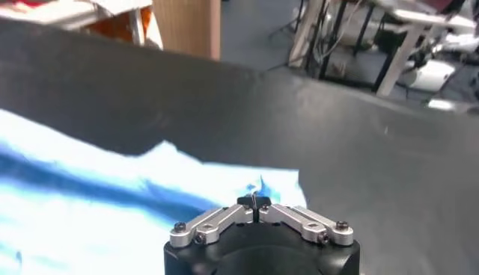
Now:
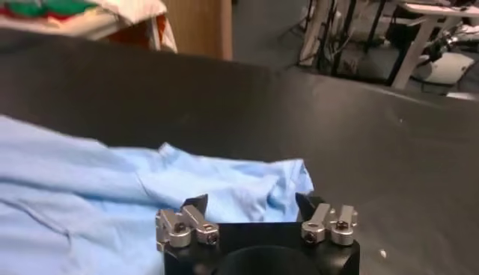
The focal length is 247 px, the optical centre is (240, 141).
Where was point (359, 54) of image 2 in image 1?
[348, 57]
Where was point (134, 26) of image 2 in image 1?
[115, 17]
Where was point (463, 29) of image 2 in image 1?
[447, 38]
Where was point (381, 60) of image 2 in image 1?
[368, 64]
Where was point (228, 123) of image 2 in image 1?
[206, 127]
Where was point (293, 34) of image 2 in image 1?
[283, 34]
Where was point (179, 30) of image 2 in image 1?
[166, 26]
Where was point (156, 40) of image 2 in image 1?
[140, 35]
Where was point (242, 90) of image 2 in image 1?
[224, 92]
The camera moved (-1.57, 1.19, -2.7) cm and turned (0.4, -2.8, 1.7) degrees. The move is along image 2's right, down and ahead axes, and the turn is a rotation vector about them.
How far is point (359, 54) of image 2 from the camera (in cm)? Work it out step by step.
In image 1: (348, 57)
Lens distortion: small
Corrected for the turn = (348, 57) rotated by (-0.4, 2.8, -1.7) degrees = (360, 54)
Shift in x = 360 - 359 = 1 px, too small to triangulate
Depth: about 285.4 cm
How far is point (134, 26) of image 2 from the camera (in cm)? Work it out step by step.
In image 1: (115, 17)
Lens distortion: small
Corrected for the turn = (115, 17) rotated by (-0.4, 2.8, -1.7) degrees = (127, 25)
Shift in x = 127 - 134 = -7 px, too small to triangulate
Depth: about 119.9 cm
